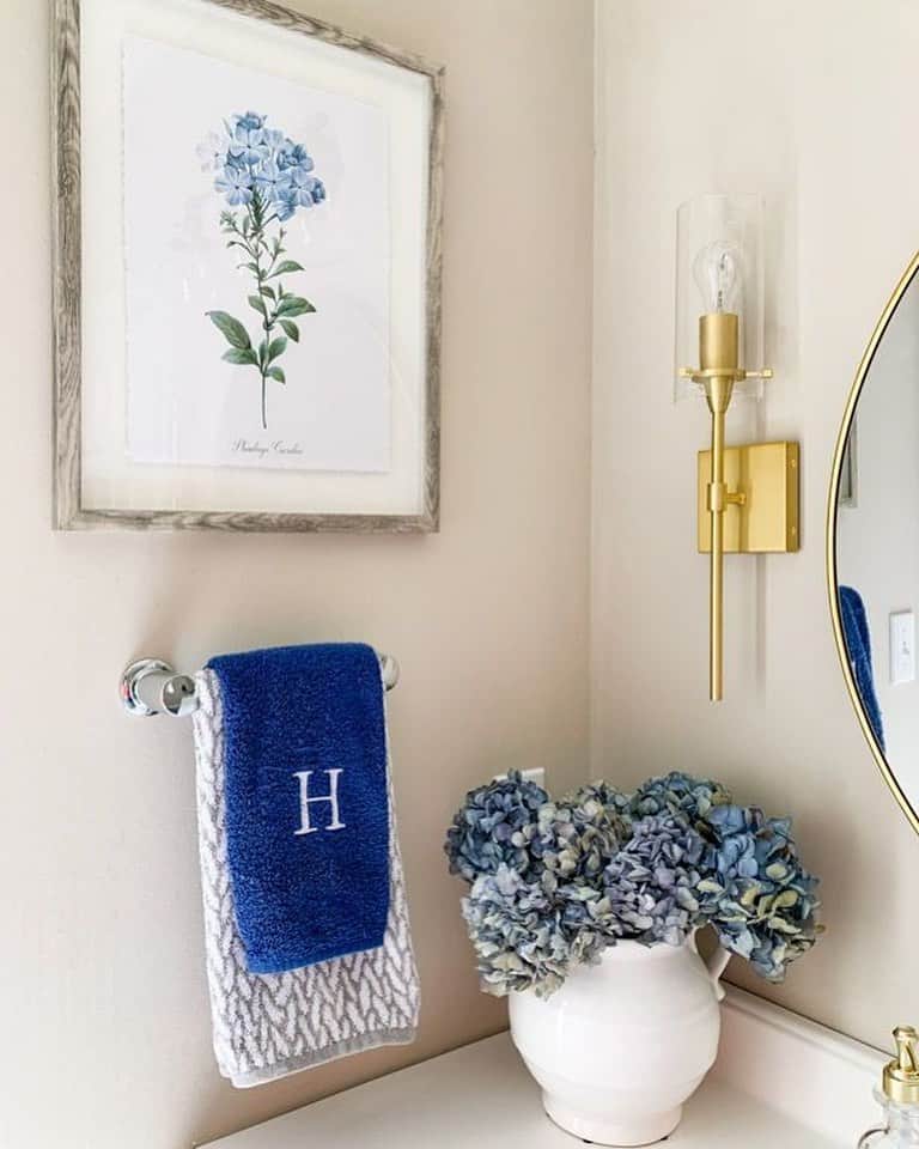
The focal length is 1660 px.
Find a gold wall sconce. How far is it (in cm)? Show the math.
Pixel: (725, 375)
Edge pixels: (718, 195), (722, 694)
Span in the image = sqrt((722 - 718)**2 + (694 - 195)**2) = 499 px
True span ~ 51.2 cm
Depth = focal length * true span / span in the image = 1660 * 51.2 / 499 = 170.3 cm
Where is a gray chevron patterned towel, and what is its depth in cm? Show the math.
Pixel: (305, 994)
Edge pixels: (198, 678), (338, 1055)
Span in the image = sqrt((338 - 198)**2 + (1055 - 678)**2) = 402 px
True span ~ 38.1 cm
Depth = focal length * true span / span in the image = 1660 * 38.1 / 402 = 157.3 cm
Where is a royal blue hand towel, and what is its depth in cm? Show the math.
Pixel: (306, 801)
Edge pixels: (302, 648), (311, 964)
Span in the image = sqrt((311 - 302)**2 + (964 - 648)**2) = 316 px
True span ~ 30.3 cm
Depth = focal length * true span / span in the image = 1660 * 30.3 / 316 = 159.2 cm
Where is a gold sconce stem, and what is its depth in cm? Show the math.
Pixel: (717, 487)
Edge pixels: (713, 699), (720, 311)
Span in the image = sqrt((720 - 713)**2 + (699 - 311)**2) = 388 px
True span ~ 39.4 cm
Depth = focal length * true span / span in the image = 1660 * 39.4 / 388 = 168.6 cm
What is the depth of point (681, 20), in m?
1.819
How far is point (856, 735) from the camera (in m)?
1.665
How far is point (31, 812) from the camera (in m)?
1.536
